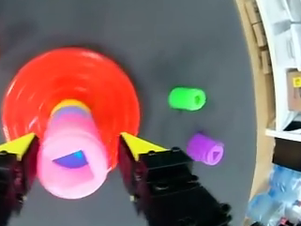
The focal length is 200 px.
(1) Please tell me the depth of point (189,49) as seen from the camera. [centimeters] Leave out the unit.
Solution: 29.3
(2) how much deeper in the frame is point (195,27) than the green cylinder near (188,98)
[centimeters] Leave out the unit.
Solution: 4.4
(3) How much farther away does point (225,64) sit than the purple cylinder near (206,148)? [centimeters] Leave out the unit.
Solution: 5.1
